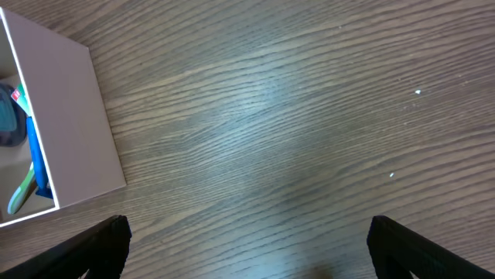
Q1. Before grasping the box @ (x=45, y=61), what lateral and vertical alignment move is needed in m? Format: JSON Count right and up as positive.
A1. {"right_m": -0.199, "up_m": 0.038}

